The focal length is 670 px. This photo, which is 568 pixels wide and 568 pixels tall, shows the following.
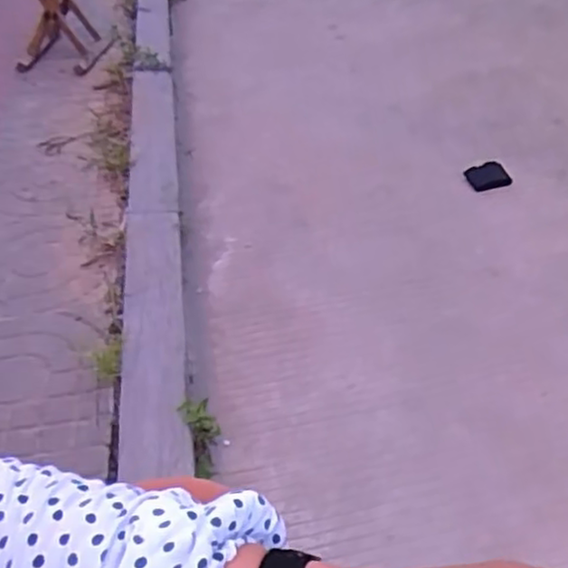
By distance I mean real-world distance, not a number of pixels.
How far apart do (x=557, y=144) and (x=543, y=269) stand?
0.568m

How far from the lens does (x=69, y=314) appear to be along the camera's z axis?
1216mm

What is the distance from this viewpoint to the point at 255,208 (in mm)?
1635

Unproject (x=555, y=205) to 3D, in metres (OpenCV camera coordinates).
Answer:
(0.625, -0.180, 1.513)

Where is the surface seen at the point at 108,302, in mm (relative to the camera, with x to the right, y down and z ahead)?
(-318, 33, 1220)

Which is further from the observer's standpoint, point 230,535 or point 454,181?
point 454,181

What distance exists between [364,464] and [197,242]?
661 millimetres

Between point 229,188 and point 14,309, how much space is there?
657 millimetres

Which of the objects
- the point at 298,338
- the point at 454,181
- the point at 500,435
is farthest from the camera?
the point at 454,181

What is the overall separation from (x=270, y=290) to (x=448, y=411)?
448 millimetres

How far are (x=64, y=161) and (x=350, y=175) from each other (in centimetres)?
70.3

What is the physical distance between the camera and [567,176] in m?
1.631

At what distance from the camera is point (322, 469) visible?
3.638ft

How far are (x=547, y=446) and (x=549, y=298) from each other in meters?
0.325

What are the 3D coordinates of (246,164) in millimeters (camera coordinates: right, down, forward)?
(-100, -321, 1794)

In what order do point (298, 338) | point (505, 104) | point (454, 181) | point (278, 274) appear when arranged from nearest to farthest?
1. point (298, 338)
2. point (278, 274)
3. point (454, 181)
4. point (505, 104)

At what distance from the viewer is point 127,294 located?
1.249 m

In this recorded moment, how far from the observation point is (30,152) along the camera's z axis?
1657 mm

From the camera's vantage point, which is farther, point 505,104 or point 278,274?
point 505,104

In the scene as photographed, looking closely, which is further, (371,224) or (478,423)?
(371,224)

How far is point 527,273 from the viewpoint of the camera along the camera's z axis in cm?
135.3

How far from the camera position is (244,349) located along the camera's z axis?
1.285 meters

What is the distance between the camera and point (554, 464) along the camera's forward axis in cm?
106.3
